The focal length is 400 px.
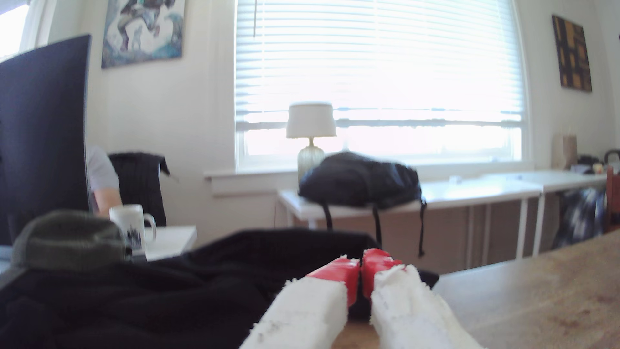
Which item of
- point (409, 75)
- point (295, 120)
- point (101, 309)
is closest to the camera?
point (101, 309)

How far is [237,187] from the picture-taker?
6.367 feet

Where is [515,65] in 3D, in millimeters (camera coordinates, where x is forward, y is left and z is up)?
(2191, -1221, 757)

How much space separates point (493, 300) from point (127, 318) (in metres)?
0.49

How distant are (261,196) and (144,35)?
1066 millimetres

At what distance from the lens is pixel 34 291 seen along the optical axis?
282 mm

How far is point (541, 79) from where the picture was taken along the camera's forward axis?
2.23 m

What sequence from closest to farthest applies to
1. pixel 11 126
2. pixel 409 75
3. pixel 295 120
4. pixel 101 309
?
pixel 101 309, pixel 11 126, pixel 295 120, pixel 409 75

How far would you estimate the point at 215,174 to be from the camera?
1909 mm

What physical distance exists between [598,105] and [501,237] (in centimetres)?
143.9

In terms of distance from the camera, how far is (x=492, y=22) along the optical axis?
212.7 centimetres

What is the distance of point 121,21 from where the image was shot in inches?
66.59

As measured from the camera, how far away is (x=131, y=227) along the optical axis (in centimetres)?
77.5

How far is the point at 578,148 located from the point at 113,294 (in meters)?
2.93

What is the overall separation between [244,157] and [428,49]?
116.7 cm

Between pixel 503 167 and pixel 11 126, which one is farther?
pixel 503 167

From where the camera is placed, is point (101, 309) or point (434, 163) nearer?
point (101, 309)

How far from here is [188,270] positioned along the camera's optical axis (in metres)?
0.45

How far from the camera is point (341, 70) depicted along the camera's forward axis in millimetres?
1994

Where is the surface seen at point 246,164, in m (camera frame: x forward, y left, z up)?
(1.966, 0.393, 0.091)

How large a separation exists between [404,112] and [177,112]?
1184 mm

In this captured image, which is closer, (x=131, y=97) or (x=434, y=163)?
(x=131, y=97)

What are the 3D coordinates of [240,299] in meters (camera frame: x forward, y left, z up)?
(0.421, 0.095, -0.131)
